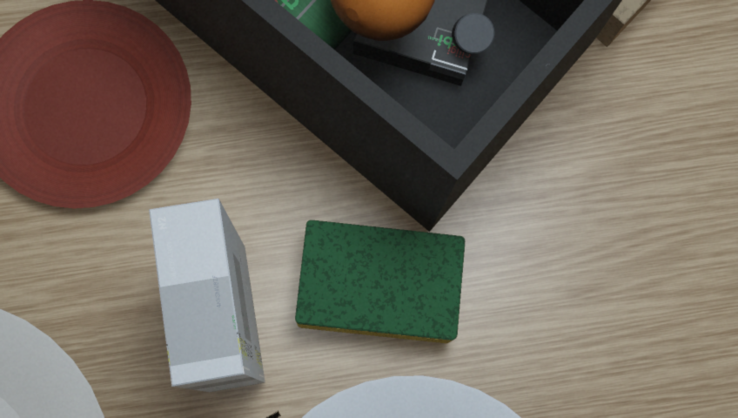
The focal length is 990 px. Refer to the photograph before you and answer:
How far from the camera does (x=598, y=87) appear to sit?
2.511ft

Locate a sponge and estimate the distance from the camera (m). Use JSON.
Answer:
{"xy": [380, 281], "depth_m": 0.689}

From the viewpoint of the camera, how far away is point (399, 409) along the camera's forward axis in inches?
27.47

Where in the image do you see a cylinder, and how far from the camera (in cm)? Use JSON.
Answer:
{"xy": [472, 33], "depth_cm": 71.2}

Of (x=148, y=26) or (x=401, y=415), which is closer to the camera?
(x=401, y=415)

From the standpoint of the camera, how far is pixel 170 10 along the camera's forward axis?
2.489 feet

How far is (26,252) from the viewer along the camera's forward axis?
2.377ft

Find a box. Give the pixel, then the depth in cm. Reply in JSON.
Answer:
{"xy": [205, 298], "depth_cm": 55.2}

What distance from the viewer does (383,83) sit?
2.483 ft

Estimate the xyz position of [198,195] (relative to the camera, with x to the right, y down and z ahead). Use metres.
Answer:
(-0.127, -0.010, 0.737)

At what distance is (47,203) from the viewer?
71.8 centimetres

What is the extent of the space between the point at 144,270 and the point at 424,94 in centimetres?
24.8

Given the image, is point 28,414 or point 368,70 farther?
point 368,70

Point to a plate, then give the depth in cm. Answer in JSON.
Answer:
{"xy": [89, 104], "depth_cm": 74.4}

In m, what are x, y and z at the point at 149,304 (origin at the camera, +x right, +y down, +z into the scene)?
(-0.160, 0.069, 0.720)

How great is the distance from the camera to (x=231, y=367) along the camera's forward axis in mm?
545

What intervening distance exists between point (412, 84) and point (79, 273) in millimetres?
286

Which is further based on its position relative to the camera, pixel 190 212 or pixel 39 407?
pixel 39 407

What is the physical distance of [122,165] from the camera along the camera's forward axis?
73.0 cm

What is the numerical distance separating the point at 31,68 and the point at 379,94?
0.311m

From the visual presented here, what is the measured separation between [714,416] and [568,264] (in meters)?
0.151
